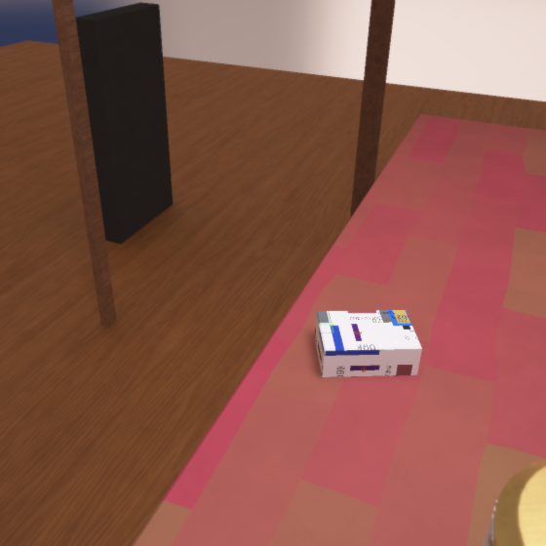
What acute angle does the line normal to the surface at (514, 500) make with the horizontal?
About 45 deg
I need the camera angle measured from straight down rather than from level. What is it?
About 59 deg
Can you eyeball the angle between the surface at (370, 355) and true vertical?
About 0 deg
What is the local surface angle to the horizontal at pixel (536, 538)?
About 0 deg
